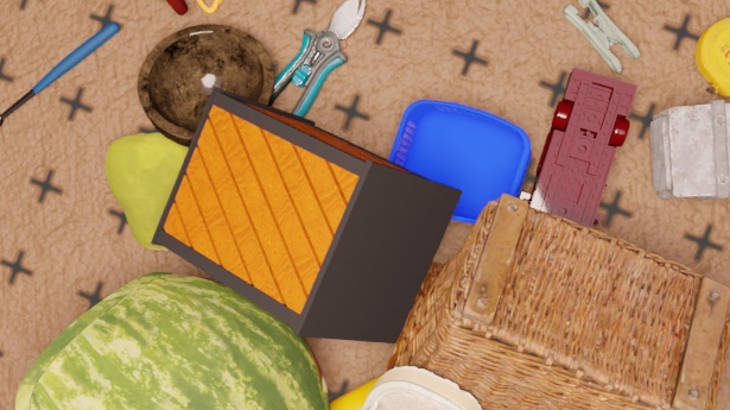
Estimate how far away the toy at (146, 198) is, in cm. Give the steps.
Opposite edges: (149, 132), (149, 249)
True size ≈ 10.7 cm
Size in pixels = 249 − 132 = 117 px
Focal length ≈ 1090 px
Depth = focal length × true size ÷ size in pixels = 1090 × 10.7 ÷ 117 = 99.7 cm
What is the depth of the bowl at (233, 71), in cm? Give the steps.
Opposite edges: (144, 111), (263, 46)
True size ≈ 12.3 cm
Size in pixels = √((263 − 144)² + (111 − 46)²) = 136 px
Depth = focal length × true size ÷ size in pixels = 1090 × 12.3 ÷ 136 = 98.6 cm
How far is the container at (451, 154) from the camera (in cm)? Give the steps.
Opposite edges: (394, 138), (521, 186)
True size ≈ 11.9 cm
Size in pixels = √((521 − 394)² + (186 − 138)²) = 136 px
Depth = focal length × true size ÷ size in pixels = 1090 × 11.9 ÷ 136 = 95.4 cm
